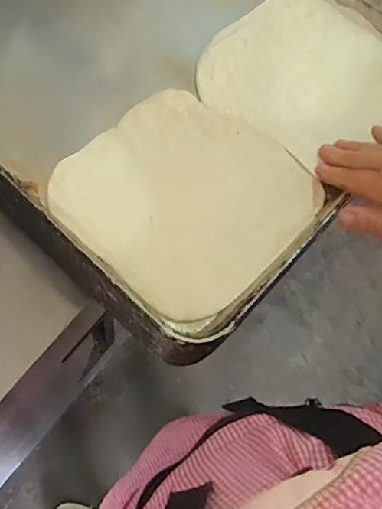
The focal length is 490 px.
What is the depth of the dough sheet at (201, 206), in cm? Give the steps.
Edges: (98, 135), (252, 285)
True size ≈ 19.1 cm
Apparent size = √((252 − 98)² + (285 − 135)²) = 215 px
Distance from the camera = focal length × true size ÷ apparent size = 490 × 19.1 ÷ 215 = 43.5 cm
